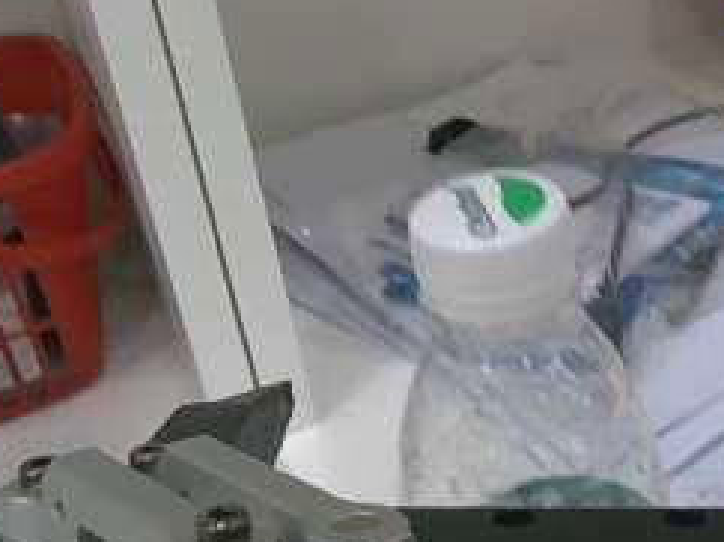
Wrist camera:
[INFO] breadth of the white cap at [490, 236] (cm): 3
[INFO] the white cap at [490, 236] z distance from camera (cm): 22
